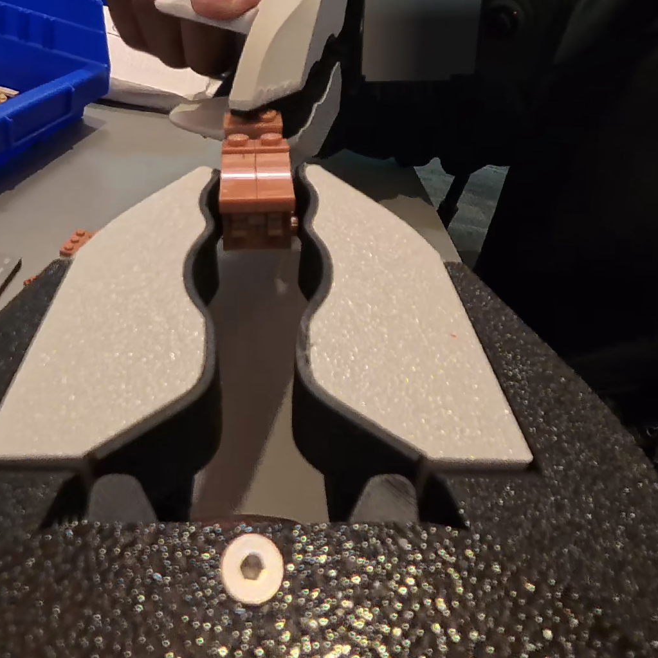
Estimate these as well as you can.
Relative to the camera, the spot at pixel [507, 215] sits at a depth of 0.417 m.
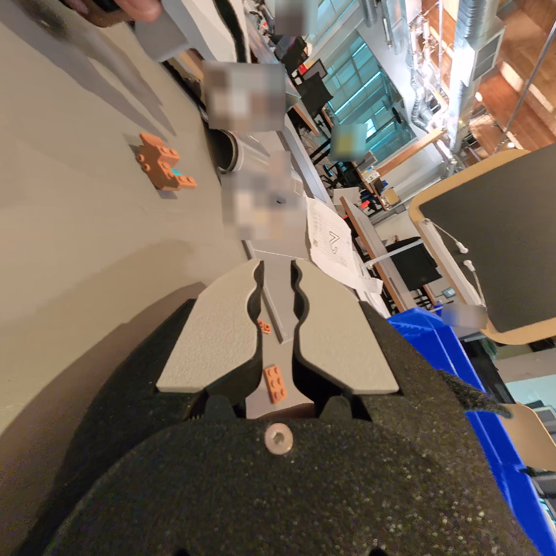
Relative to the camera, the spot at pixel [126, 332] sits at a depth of 0.117 m.
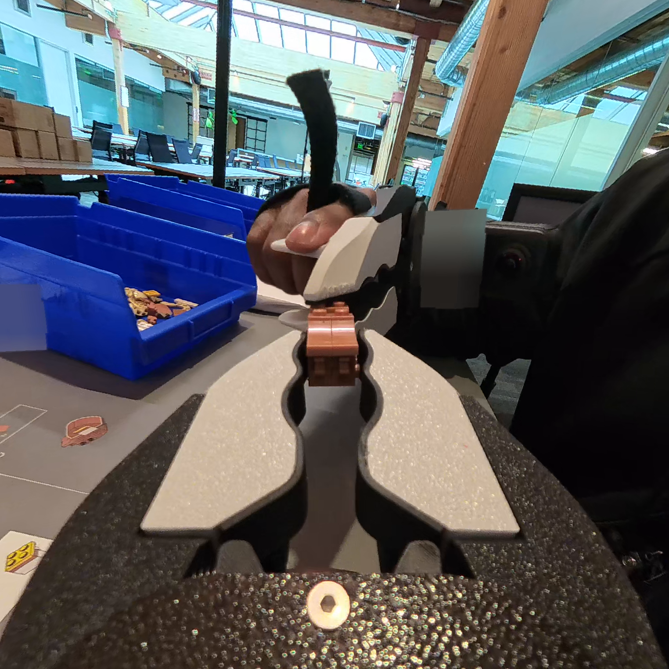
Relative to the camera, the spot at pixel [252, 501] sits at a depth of 0.064 m.
